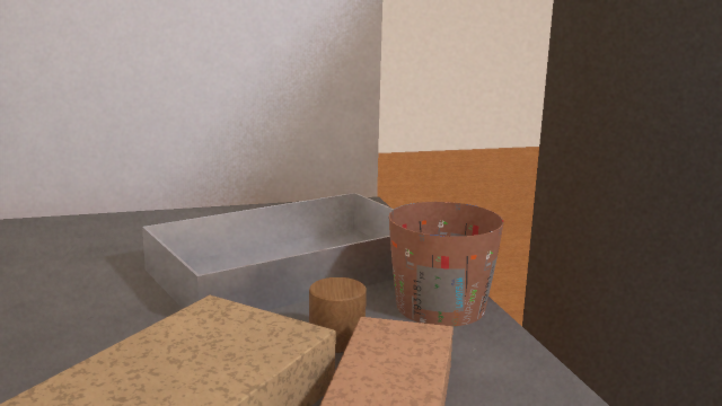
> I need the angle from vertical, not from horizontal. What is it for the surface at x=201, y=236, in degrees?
0 degrees
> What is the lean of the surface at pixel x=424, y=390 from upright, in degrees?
90 degrees
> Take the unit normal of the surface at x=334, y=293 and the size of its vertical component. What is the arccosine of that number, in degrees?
1 degree
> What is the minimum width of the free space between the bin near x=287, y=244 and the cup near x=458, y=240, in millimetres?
26 mm
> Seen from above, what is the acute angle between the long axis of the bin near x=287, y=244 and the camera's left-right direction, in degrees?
34 degrees
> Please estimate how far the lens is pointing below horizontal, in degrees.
17 degrees
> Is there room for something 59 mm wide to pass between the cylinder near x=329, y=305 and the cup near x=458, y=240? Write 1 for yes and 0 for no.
0
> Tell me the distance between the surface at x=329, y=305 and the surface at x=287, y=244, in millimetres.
231 mm
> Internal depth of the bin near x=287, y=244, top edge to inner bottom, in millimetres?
40 mm
